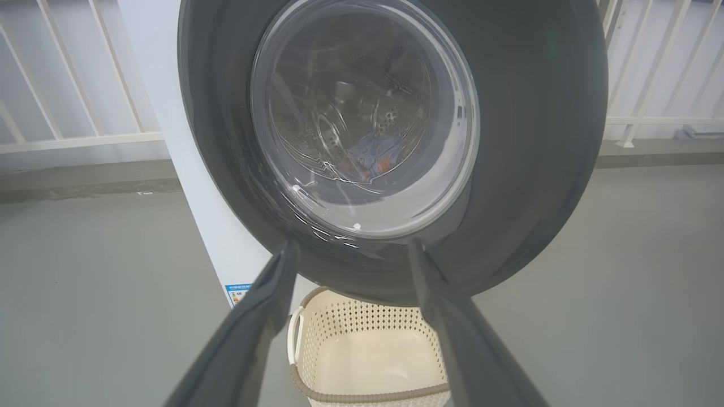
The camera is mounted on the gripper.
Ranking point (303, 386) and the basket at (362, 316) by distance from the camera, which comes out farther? the basket at (362, 316)
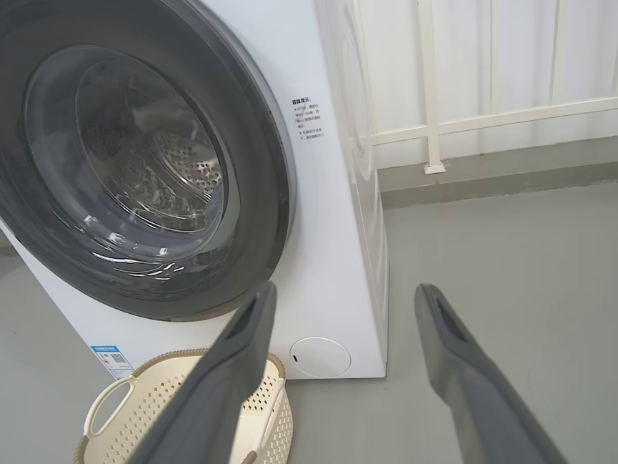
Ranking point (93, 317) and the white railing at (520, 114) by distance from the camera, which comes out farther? the white railing at (520, 114)
